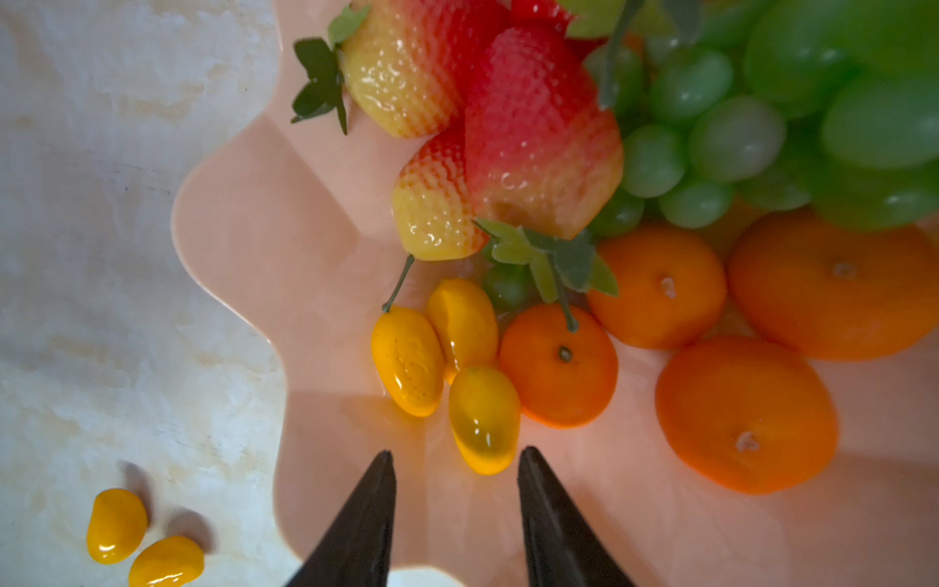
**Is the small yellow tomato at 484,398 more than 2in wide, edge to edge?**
No.

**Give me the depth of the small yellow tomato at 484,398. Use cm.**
10.6cm.

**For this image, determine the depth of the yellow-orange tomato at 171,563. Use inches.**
7.2in.

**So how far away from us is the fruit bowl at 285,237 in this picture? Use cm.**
11.7cm.

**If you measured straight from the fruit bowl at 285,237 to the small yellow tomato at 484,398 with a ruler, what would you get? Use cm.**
8.6cm.

